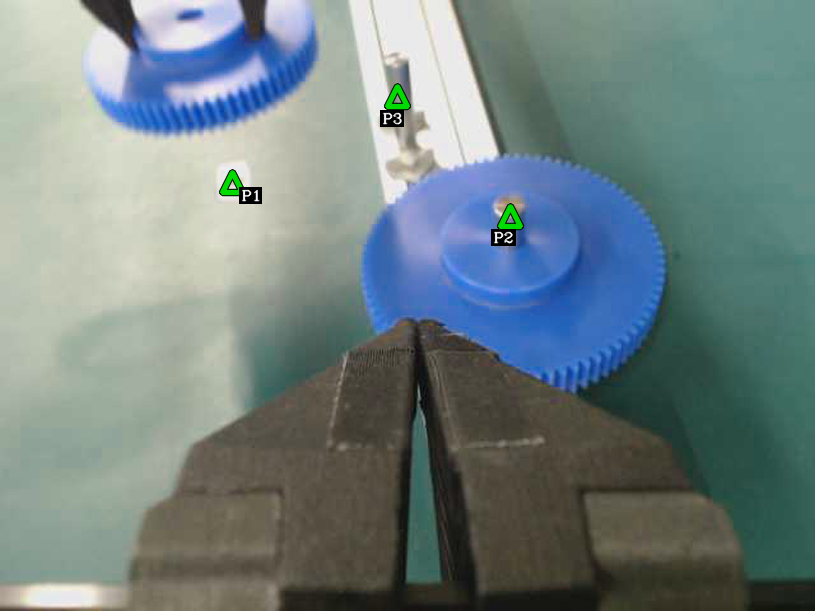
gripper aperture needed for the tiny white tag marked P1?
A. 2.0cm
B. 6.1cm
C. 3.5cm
A. 2.0cm
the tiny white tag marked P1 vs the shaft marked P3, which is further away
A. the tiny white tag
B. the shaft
A. the tiny white tag
